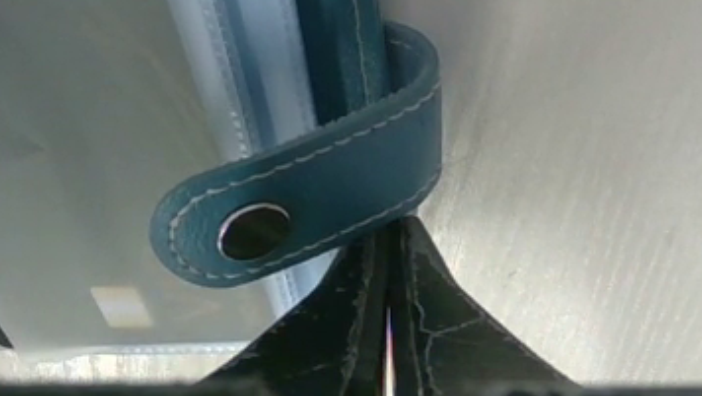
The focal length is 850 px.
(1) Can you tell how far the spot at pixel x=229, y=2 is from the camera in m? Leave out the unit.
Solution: 0.112
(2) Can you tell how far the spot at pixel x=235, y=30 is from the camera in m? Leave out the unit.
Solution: 0.115
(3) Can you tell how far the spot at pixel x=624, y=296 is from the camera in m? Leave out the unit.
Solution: 0.169
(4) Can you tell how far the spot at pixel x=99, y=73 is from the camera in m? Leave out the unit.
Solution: 0.119
